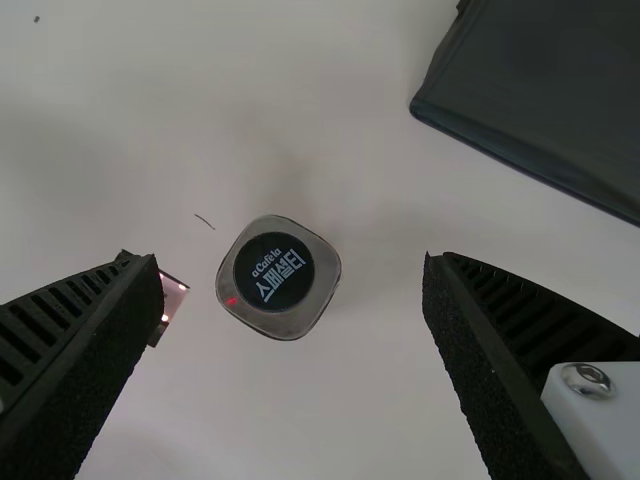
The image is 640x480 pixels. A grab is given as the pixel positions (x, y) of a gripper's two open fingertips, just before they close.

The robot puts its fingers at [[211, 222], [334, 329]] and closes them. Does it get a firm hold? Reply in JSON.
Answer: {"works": true}

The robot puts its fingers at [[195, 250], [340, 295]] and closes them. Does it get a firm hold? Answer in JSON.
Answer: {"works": true}

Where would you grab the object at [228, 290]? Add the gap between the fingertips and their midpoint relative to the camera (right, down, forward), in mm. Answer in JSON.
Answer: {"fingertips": [[219, 313], [344, 242]], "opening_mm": 78, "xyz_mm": [-21, 21, 216]}

